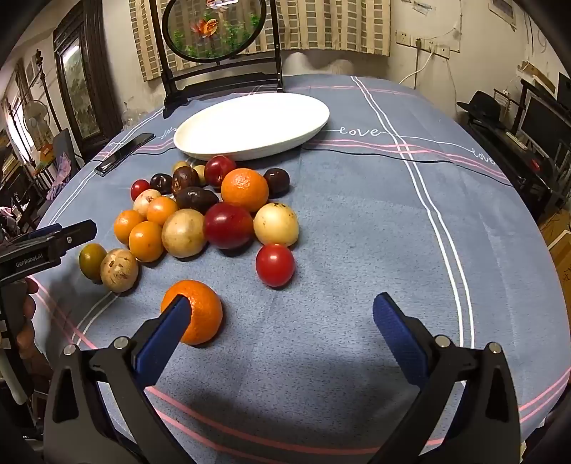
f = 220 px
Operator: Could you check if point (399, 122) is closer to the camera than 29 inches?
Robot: yes
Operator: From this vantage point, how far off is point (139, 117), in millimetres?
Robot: about 1177 millimetres
